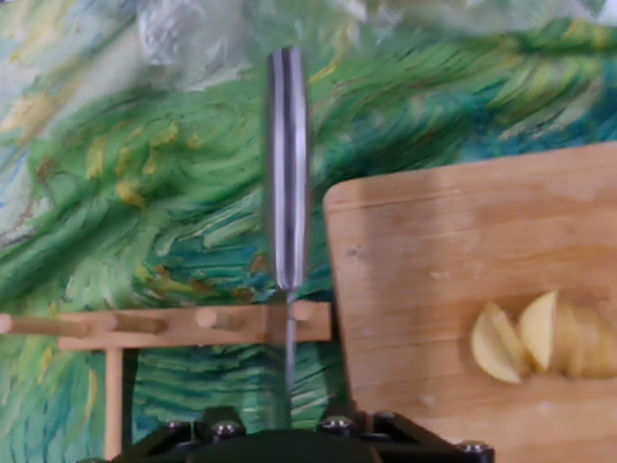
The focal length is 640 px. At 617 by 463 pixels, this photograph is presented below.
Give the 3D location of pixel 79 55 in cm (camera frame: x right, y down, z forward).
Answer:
(-14.6, -11.2, 40.7)

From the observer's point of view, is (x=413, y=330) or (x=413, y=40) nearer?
(x=413, y=330)

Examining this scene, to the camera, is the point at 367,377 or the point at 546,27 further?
the point at 546,27

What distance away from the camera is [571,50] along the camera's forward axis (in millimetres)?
392

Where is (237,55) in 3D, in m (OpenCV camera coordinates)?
(-0.045, -0.111, 0.405)

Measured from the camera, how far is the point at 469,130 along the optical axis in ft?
1.27

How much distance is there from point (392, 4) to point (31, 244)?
0.27m

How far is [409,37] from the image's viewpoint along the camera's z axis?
1.316 ft

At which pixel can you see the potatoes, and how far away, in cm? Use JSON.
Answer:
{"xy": [544, 339], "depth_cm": 34.3}

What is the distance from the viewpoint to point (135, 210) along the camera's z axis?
391mm

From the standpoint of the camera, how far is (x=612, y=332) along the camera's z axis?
13.96 inches

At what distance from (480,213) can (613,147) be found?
0.09m

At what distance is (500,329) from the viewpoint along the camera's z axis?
13.74 inches

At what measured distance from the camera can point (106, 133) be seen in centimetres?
39.6

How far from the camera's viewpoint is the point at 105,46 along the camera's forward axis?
0.40m

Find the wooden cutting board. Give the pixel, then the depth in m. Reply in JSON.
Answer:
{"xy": [537, 264], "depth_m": 0.360}

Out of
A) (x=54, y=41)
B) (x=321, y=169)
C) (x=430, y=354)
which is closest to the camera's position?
(x=430, y=354)

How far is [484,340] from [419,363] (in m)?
0.04

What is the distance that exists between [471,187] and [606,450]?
15.5cm
